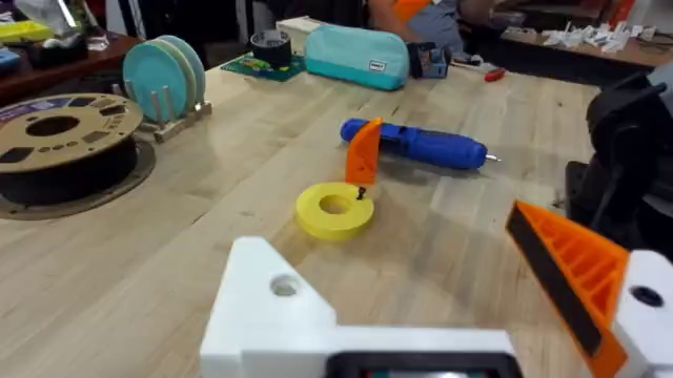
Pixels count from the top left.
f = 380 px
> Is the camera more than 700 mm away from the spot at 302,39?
Yep
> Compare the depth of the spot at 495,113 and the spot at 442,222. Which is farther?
The spot at 495,113
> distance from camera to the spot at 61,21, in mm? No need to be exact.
1351 mm
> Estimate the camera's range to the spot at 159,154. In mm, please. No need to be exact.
541 mm
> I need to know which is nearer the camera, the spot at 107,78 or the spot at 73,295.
The spot at 73,295
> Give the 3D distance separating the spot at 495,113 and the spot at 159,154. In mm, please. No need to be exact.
565 mm
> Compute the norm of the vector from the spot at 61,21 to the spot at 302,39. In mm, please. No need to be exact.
1003 mm
